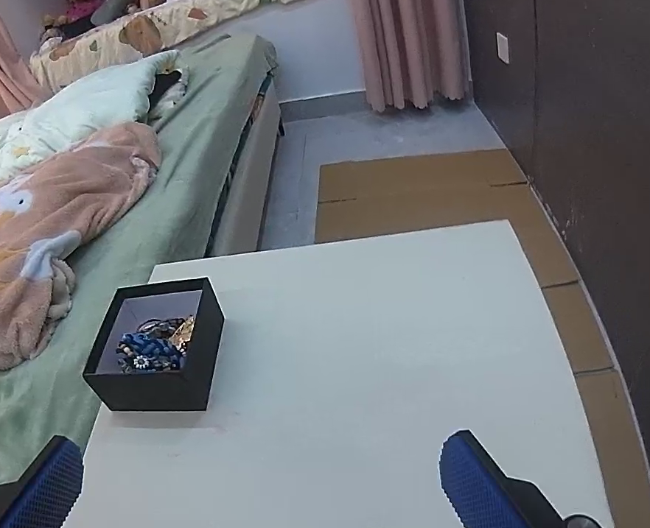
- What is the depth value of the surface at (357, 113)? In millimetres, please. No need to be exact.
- approx. 1932 mm
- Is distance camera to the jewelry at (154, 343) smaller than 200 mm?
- no
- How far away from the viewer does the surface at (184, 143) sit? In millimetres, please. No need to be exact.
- approx. 870 mm
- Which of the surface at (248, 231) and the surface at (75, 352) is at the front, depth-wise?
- the surface at (75, 352)
